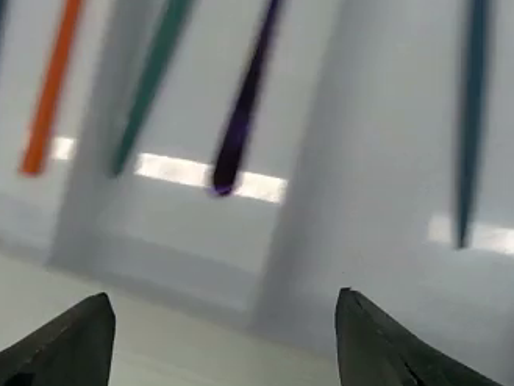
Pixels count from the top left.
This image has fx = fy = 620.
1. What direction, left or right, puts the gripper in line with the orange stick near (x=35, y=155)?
For the orange stick near (x=35, y=155), it's left.
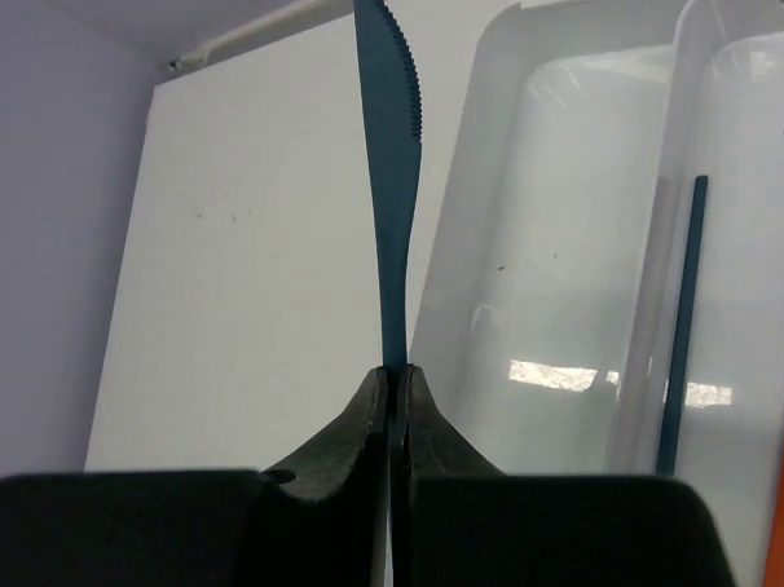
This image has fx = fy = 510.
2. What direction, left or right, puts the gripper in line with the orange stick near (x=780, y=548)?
For the orange stick near (x=780, y=548), it's right.
